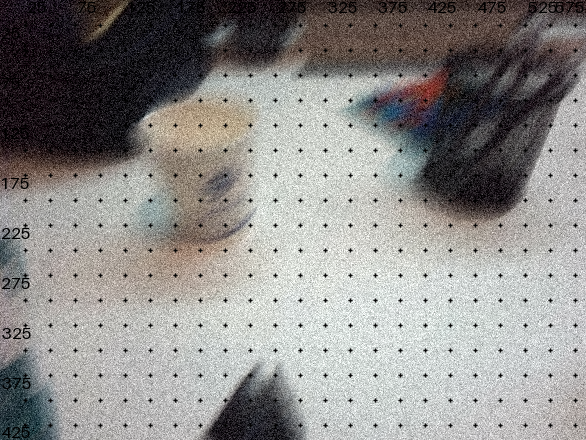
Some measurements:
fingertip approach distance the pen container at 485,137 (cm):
21.8
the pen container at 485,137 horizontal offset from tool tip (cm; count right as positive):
13.5
